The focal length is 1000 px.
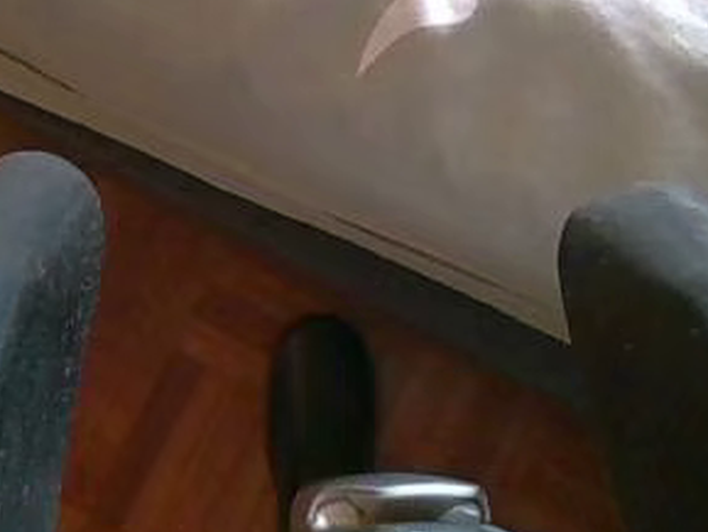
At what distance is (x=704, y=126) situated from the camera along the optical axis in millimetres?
236

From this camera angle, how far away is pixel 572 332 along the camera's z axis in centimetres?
10.6

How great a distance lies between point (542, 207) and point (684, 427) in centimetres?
18.5

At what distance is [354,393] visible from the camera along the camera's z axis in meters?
0.672

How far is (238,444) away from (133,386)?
83 mm

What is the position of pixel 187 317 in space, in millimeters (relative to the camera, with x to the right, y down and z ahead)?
(-115, 35, 672)

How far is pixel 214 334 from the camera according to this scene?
0.674 m

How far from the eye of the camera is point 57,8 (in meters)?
0.260

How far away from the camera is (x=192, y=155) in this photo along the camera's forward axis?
1.068 ft

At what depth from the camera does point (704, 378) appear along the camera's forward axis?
7.6cm

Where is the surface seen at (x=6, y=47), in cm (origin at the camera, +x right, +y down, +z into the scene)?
(-11.5, -7.2, 31.1)

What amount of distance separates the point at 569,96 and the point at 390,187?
2.40 inches

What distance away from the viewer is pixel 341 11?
0.231 meters

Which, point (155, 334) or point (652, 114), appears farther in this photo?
point (155, 334)

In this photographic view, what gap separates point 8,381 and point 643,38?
19.5 centimetres

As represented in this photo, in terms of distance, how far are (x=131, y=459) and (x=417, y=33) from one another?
516 mm

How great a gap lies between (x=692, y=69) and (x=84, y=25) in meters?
0.158

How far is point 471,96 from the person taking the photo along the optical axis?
0.241 meters

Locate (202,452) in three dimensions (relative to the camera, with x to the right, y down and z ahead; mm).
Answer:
(-106, 128, 684)
